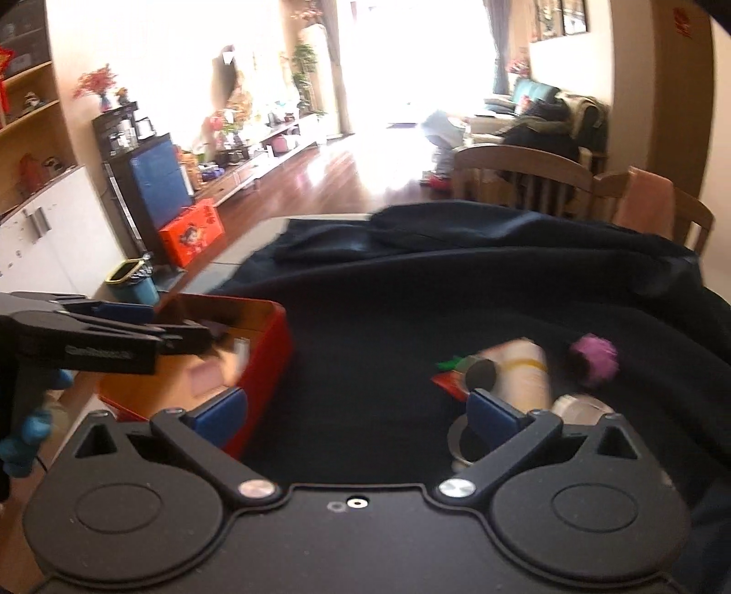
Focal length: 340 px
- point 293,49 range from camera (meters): 3.38
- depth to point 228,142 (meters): 2.76
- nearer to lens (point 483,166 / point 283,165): point 483,166
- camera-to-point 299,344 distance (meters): 0.40
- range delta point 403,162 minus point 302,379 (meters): 2.86
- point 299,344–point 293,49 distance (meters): 4.63
